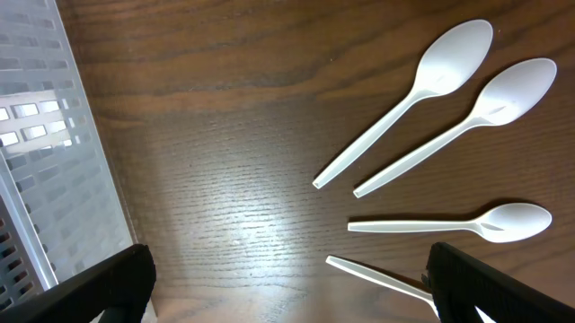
**Question:** In gripper-forward terms, how far away is the white spoon at 454,56 from the tips?
**Answer:** 14.3 cm.

**Question:** Report the horizontal and vertical correction that brings the gripper in line with the white spoon at 454,56.
**Answer:** Right by 11.7 cm, up by 5.3 cm.

**Question:** Please estimate how far the pale utensil at 514,221 lies ahead of the gripper tips along its pointing axis.
**Answer:** 12.6 cm.

